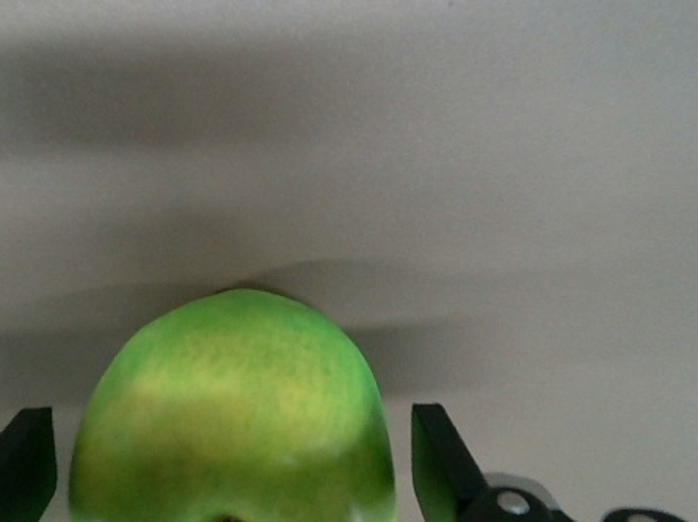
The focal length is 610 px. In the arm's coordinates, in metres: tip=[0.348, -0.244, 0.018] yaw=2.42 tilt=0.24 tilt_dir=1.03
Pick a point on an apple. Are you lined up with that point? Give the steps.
Apple: at (232, 449)
Spot straight below the gripper: (233, 417)
Gap right in the image ≈ 0.000 m
Gap up in the image ≈ 0.018 m (measured in the arm's xy plane; from this camera angle, the point appears below the landing spot)
Image right, in the arm's axes = (cos(yaw), sin(yaw)) = (cos(2.42), sin(2.42)) = (-0.751, 0.661)
Image up, in the arm's axes = (-sin(yaw), cos(yaw)) = (-0.661, -0.751)
Move = gap right · image right + gap up · image up = 0.000 · (-0.751, 0.661) + 0.018 · (-0.661, -0.751) = (-0.012, -0.014) m
Goal = tip + move = (0.348, -0.244) + (-0.012, -0.014) = (0.336, -0.258) m
Distance to move = √((-0.012)² + (-0.014)²) = 0.018 m
Lined up (within 0.02 m)? 0.018 < 0.02, so yes
